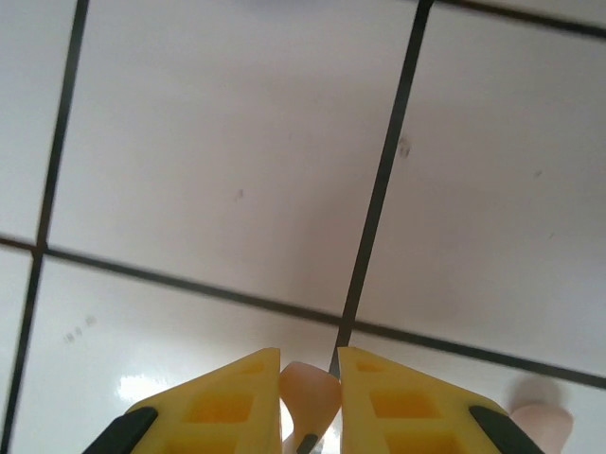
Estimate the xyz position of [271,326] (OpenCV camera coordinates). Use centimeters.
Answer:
(-1.0, 3.0, 11.6)

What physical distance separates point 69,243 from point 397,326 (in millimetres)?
106

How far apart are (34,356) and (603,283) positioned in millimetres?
180

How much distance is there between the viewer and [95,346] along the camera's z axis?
11.9 cm

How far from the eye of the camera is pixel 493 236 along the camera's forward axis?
4.41 inches

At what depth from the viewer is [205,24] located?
0.111 meters

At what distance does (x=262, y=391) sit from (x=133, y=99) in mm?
93

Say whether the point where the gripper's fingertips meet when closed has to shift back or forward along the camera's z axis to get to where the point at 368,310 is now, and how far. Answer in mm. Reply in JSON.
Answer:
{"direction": "forward", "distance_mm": 22}

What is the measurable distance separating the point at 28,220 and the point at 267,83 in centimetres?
8.6

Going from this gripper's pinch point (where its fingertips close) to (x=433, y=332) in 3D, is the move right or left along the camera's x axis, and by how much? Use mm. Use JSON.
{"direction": "right", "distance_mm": 38}

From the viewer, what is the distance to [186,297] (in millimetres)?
117

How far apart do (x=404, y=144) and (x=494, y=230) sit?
3.8cm

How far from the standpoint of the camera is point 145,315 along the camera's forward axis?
0.118 metres

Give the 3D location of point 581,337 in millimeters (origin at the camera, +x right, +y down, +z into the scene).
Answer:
(85, 32, 113)

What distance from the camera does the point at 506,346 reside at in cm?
11.4

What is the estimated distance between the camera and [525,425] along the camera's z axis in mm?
112

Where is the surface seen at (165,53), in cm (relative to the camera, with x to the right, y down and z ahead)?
(-4.1, -5.4, 11.2)

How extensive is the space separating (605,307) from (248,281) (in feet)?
0.357

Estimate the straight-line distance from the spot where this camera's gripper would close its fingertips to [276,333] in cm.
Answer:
2.6

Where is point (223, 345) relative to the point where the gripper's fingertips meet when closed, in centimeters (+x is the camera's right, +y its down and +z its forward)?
(-2.7, 0.2, 2.4)

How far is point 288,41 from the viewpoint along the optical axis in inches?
4.34

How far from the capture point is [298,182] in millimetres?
113
